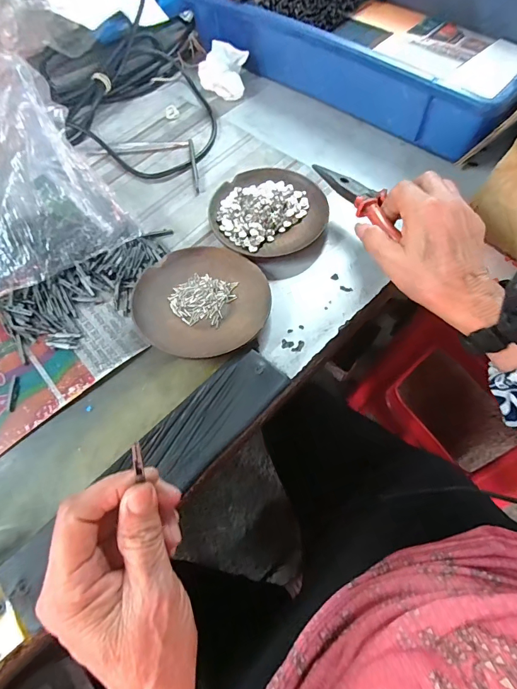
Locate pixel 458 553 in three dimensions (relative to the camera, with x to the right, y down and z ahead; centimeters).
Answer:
(17.3, 18.1, 33.3)

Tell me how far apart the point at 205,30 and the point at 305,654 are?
70.0 centimetres

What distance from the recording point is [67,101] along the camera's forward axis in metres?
0.476

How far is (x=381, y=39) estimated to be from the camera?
1.755 feet

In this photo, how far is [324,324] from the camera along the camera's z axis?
1.089 feet

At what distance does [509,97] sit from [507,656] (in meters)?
0.427

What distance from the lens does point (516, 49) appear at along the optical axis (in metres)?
0.502

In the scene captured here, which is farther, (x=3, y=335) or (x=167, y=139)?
(x=167, y=139)

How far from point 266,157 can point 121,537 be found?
404 millimetres

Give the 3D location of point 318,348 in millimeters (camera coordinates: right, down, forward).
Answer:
(50, 3, 320)

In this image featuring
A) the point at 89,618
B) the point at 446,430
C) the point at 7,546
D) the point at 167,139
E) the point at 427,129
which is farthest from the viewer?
the point at 446,430

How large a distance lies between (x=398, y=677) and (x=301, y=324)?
0.798 ft

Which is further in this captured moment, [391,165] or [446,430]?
[446,430]

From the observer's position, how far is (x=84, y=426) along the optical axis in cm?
29.8

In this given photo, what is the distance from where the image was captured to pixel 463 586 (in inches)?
11.39

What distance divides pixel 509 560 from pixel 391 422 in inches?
20.32

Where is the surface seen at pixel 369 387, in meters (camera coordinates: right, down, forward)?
(0.258, 0.099, 0.893)

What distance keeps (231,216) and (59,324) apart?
0.187m

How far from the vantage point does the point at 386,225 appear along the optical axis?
1.093 ft

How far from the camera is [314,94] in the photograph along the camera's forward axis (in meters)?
0.480

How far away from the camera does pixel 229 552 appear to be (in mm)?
836

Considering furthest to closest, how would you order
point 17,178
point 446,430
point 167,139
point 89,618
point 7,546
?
1. point 446,430
2. point 167,139
3. point 17,178
4. point 7,546
5. point 89,618

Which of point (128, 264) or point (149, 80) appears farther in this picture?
point (149, 80)
